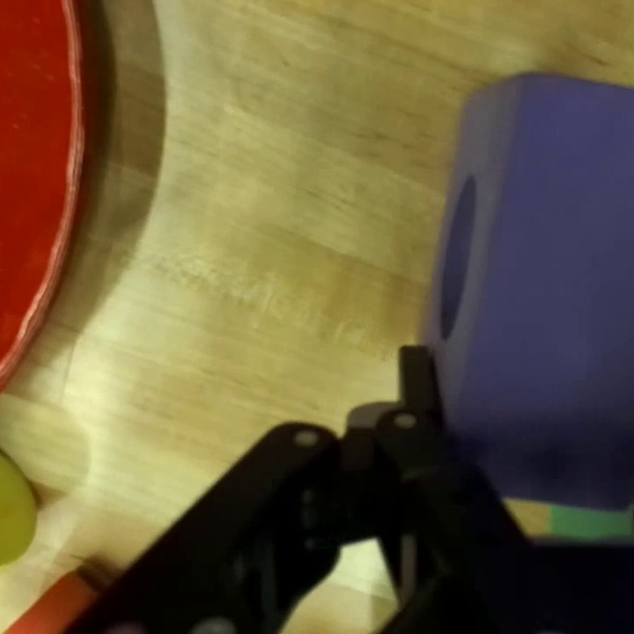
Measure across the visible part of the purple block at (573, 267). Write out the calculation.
Real span ~ 7.5 cm
Edges: (529, 499), (608, 84)
Span in pixels = sqrt((608 - 529)**2 + (499 - 84)**2) = 422 px
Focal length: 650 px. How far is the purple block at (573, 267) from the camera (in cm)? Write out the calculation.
Depth = focal length * real span / span in pixels = 650 * 7.5 / 422 = 11.6 cm
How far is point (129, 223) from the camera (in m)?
0.183
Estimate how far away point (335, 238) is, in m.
0.184
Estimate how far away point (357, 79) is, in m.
0.173
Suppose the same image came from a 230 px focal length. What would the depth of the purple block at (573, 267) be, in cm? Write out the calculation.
Depth = focal length * real span / span in pixels = 230 * 7.5 / 422 = 4.1 cm
